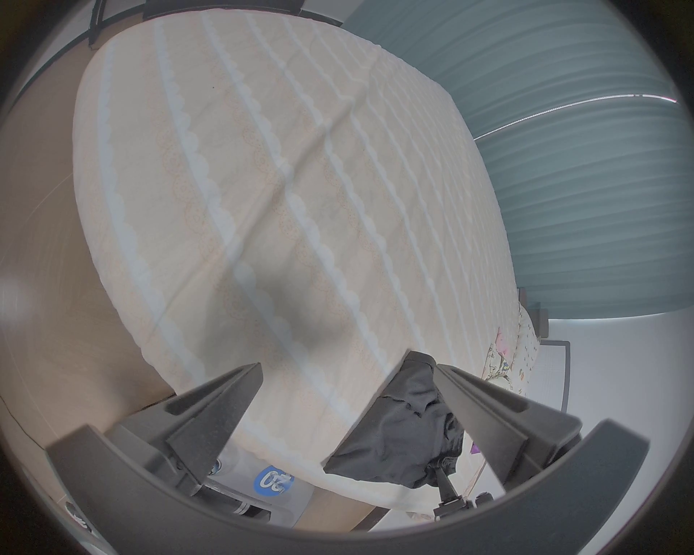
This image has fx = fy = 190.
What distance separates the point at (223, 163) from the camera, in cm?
12.9
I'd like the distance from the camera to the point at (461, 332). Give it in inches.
14.6
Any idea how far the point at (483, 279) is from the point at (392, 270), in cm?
44.0
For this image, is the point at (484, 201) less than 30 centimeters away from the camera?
No.
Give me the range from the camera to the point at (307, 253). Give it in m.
0.174
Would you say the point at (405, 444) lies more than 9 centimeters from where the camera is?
Yes.
